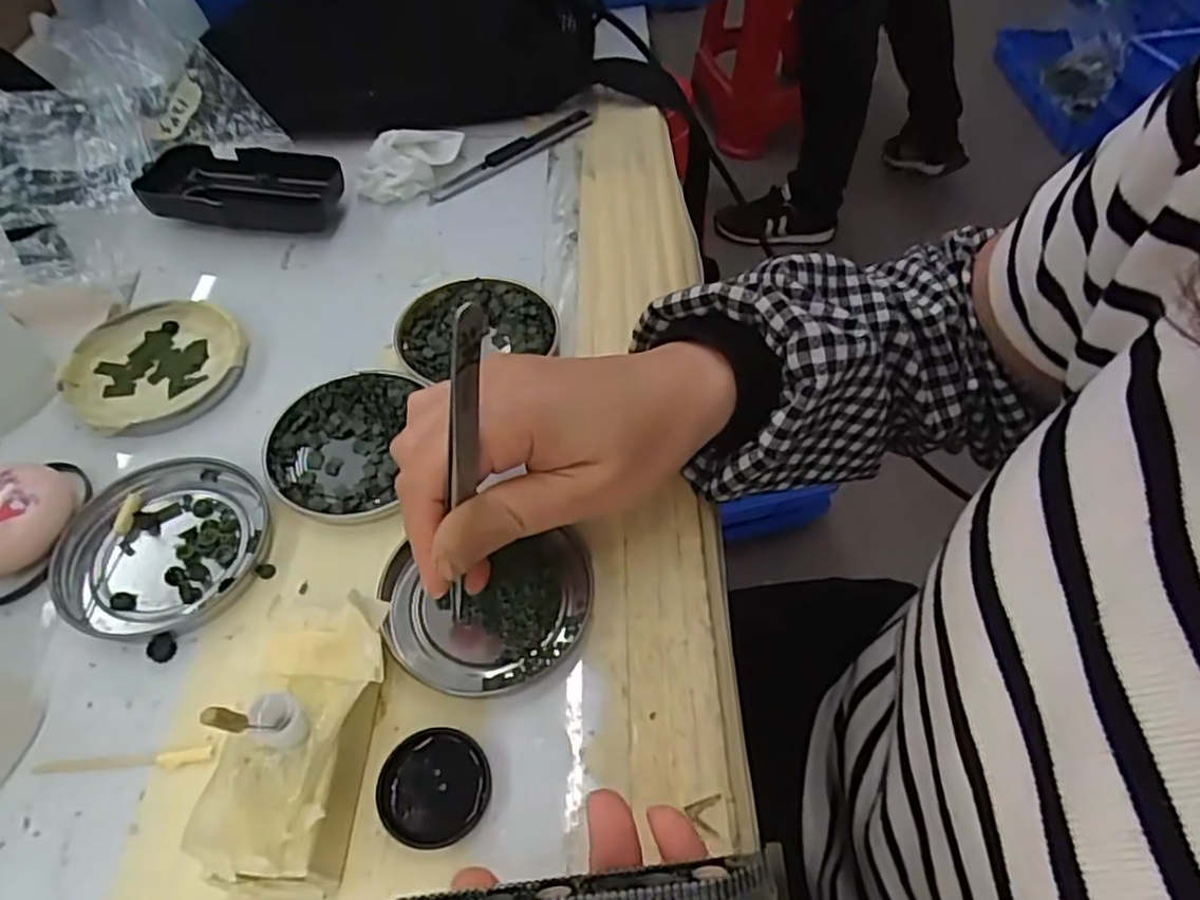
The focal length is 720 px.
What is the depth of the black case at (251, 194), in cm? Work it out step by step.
Edge pixels: (132, 181), (340, 201)
Physical size: about 12.1 cm
Size in pixels = sqrt((340 - 132)^2 + (201 - 181)^2) = 209 px
Depth = focal length * physical size / size in pixels = 720 * 12.1 / 209 = 41.7 cm
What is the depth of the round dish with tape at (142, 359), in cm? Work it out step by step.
Edge pixels: (67, 403), (245, 333)
Physical size: about 9.2 cm
Size in pixels = sqrt((245 - 67)^2 + (403 - 333)^2) = 191 px
Depth = focal length * physical size / size in pixels = 720 * 9.2 / 191 = 34.7 cm
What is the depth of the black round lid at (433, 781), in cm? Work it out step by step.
Edge pixels: (433, 727), (433, 850)
Physical size: about 4.0 cm
Size in pixels = 850 - 727 = 123 px
Depth = focal length * physical size / size in pixels = 720 * 4.0 / 123 = 23.4 cm
